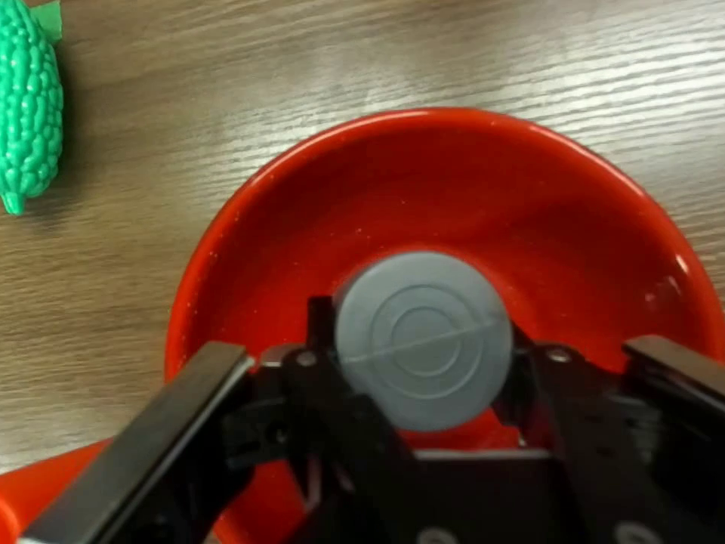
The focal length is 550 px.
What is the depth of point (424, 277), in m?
0.138
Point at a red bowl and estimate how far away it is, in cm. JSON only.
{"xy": [459, 182], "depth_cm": 18.4}
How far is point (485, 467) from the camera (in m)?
0.094
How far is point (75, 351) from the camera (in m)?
0.247
